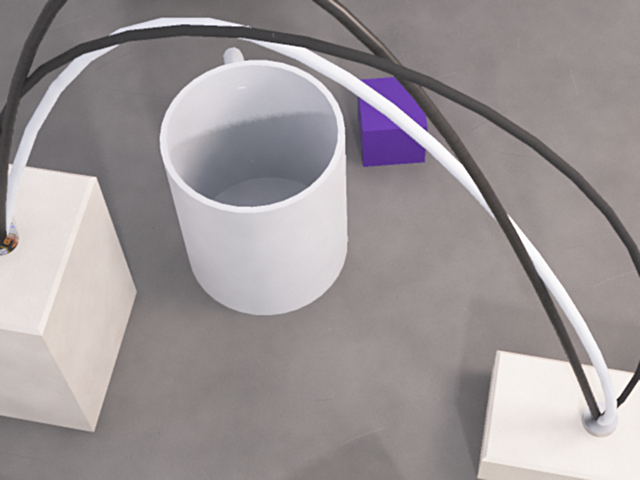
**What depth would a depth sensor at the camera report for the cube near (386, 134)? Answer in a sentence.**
The cube near (386, 134) sits 68.5 cm from the camera.

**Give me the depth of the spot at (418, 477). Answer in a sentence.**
In camera coordinates, the spot at (418, 477) has a depth of 61.7 cm.

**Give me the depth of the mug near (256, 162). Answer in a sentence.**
The scene depth at the mug near (256, 162) is 69.2 cm.

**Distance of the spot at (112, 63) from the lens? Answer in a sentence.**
Measured from the camera, the spot at (112, 63) is 75.7 cm away.

